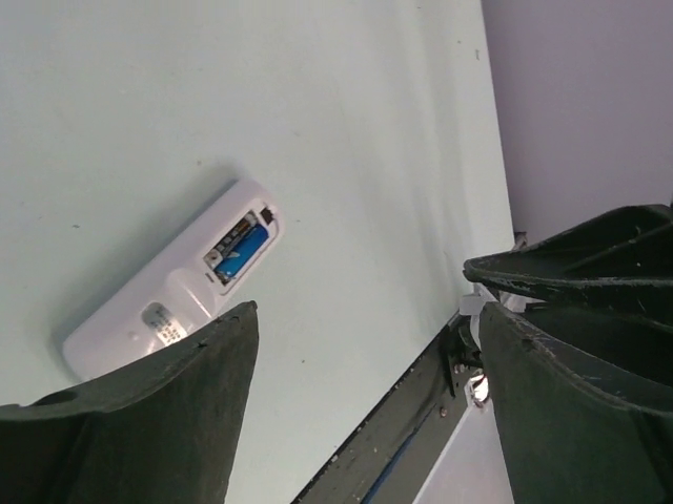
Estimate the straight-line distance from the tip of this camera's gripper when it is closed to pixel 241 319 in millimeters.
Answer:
42

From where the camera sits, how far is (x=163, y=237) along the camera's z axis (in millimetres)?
248

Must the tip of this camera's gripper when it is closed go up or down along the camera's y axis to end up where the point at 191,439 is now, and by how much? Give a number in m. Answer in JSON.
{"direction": "down", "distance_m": 0.019}

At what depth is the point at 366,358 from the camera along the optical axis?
0.39 m

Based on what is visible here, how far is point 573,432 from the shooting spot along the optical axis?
0.08 meters

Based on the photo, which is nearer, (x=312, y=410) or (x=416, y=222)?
(x=312, y=410)

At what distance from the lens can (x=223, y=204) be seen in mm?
267

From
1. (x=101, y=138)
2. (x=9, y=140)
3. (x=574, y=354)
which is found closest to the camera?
(x=574, y=354)

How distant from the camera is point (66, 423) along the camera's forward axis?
58 mm

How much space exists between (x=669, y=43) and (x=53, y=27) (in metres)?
0.75

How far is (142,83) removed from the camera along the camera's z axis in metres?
0.24

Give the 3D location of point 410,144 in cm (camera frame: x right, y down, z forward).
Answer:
(7.9, -11.4, 47.4)

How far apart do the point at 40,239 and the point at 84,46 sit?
3.67 inches

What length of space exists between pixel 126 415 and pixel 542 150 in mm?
800

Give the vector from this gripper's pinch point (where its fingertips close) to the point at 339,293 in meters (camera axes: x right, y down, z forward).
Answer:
(-0.008, 0.014, 0.218)

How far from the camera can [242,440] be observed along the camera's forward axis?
0.28 meters

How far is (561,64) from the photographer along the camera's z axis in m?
0.69

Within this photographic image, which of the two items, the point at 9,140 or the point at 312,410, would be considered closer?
the point at 9,140

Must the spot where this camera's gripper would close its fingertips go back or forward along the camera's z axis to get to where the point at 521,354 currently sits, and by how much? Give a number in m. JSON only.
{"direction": "back", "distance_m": 0.045}

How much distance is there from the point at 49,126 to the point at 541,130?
724 mm

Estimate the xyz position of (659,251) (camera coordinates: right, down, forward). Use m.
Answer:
(0.120, 0.000, 0.158)

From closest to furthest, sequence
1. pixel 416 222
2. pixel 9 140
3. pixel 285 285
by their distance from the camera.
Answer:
pixel 9 140 → pixel 285 285 → pixel 416 222

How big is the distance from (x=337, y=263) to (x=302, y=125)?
0.360ft

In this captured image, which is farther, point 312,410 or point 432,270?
point 432,270

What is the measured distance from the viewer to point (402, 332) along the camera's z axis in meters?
0.45

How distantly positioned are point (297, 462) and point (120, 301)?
0.589ft

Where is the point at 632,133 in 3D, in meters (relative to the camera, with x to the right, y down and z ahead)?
(0.459, -0.184, 0.661)
